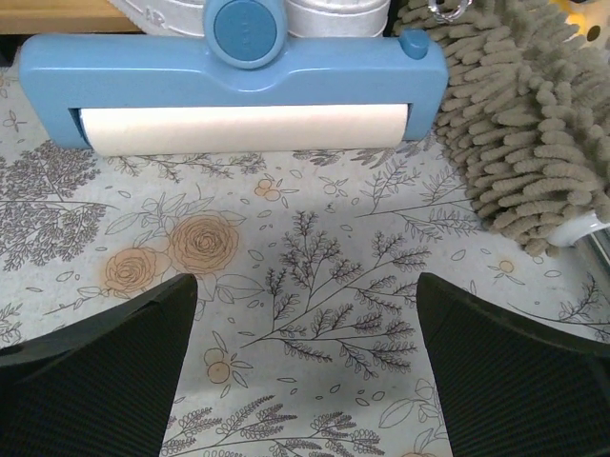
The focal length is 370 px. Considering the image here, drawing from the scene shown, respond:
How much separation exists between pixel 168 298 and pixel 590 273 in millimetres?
245

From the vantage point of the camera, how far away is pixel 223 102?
200 millimetres

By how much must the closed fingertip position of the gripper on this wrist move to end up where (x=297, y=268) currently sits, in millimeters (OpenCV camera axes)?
(-5, 1, 59)

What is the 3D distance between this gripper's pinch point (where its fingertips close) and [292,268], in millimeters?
59

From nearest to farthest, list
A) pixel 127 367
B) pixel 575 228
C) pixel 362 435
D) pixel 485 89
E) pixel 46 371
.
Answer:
pixel 46 371 → pixel 127 367 → pixel 362 435 → pixel 575 228 → pixel 485 89

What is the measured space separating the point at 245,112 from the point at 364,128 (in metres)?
0.07

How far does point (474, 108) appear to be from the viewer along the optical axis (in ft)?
0.75

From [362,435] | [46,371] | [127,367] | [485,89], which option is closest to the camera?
[46,371]

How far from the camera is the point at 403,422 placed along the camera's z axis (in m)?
0.18

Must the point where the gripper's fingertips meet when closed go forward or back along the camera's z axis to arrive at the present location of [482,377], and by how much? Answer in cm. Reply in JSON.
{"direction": "back", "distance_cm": 5.7}

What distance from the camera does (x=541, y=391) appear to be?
0.07 metres

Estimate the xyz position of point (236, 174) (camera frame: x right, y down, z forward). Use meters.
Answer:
(-0.044, -0.037, 0.233)

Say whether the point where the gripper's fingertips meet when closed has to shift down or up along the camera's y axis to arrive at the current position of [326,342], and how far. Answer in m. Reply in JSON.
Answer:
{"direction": "down", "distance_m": 0.038}

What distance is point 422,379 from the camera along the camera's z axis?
18.7 cm

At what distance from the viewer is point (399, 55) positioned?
203 mm

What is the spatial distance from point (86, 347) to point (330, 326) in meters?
0.13

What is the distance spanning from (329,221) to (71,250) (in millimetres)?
145

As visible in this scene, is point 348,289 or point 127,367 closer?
point 127,367

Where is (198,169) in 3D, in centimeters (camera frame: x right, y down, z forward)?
(-6.7, -4.0, 23.2)

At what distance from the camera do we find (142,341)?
10.0 centimetres

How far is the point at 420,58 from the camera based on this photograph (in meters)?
0.20

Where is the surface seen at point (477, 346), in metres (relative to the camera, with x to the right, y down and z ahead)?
(0.044, 0.029, 0.095)

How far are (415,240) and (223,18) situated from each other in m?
0.16

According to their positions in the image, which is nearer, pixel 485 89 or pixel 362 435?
pixel 362 435

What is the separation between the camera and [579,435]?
6.3 centimetres

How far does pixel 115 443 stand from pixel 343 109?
0.19m

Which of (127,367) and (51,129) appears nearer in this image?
(127,367)
